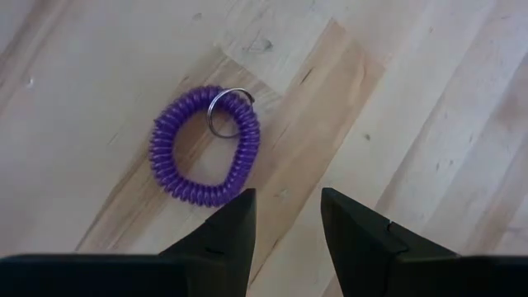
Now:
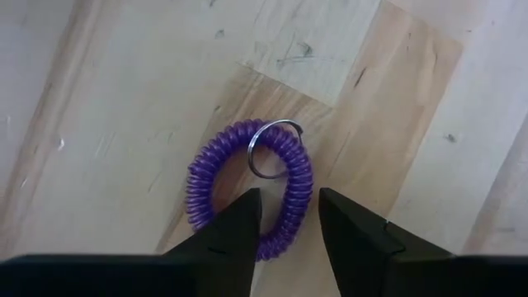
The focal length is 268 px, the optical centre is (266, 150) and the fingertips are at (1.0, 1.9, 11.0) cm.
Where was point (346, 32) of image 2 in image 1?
[300, 38]
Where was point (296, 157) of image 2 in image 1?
[248, 120]
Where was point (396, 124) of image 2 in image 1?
[329, 118]
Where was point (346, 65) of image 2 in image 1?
[297, 65]
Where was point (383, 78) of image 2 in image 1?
[323, 81]
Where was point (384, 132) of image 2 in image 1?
[318, 123]
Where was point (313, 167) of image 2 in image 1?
[261, 137]
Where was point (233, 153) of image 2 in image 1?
[195, 111]
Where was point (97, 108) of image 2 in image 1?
[74, 57]
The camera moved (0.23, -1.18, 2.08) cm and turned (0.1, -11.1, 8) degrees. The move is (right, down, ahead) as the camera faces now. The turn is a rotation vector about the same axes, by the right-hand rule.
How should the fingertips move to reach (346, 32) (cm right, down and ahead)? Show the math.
In image 1: (300, 38)
Lens distortion: small
With the camera's turn undone = (300, 38) rotated by (-0.1, 11.1, -8) degrees = (338, 27)
Parallax in x = 338 − 346 = -8 px, too small to triangulate
Depth ≈ 10.3 cm
Right of the camera = (x − centre x) × depth / focal length = (346 − 266) × 10.3 / 268 = 3.1 cm
Down from the camera = (y − centre y) × depth / focal length = (32 − 150) × 10.3 / 268 = -4.5 cm
Offset = (right, down, depth) − fingertips = (3.1, -4.5, 10.3) − (1.0, 1.9, 11.0) = (2.1, -6.4, -0.7) cm
Would the fingertips close on that exact spot? no
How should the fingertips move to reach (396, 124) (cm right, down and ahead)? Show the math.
In image 1: (329, 118)
Lens distortion: small
With the camera's turn undone = (329, 118) rotated by (-0.1, 11.1, -8) degrees = (381, 104)
Parallax in y = 104 − 124 = -20 px
Pixels from centre = 104 − 150 = -46 px
Depth = (focal length × move down − pixels from centre × move ahead) / parallax = (268 × (-1.18) − (-46) × 2.08) / (-20) = (-316.24 − (-95.68)) / (-20) = -220.56 / (-20) = 11.0 cm
Right of the camera = (x − centre x) × depth / focal length = (396 − 266) × 11.0 / 268 = 5.3 cm
Down from the camera = (y − centre y) × depth / focal length = (124 − 150) × 11.0 / 268 = -1.1 cm
Offset = (right, down, depth) − fingertips = (5.3, -1.1, 11.0) − (1.0, 1.9, 11.0) = (4.3, -3.0, 0.0) cm
Would the fingertips close on that exact spot? no
